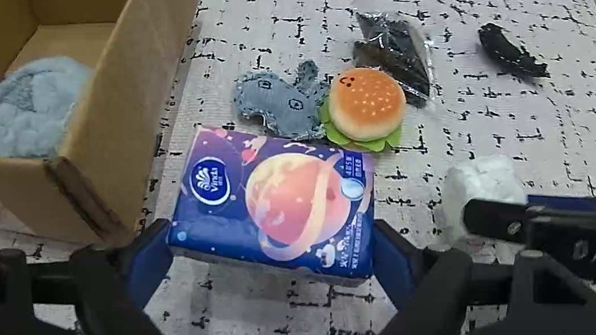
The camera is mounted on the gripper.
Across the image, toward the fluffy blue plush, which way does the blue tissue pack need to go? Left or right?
left
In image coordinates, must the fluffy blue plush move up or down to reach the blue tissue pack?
down
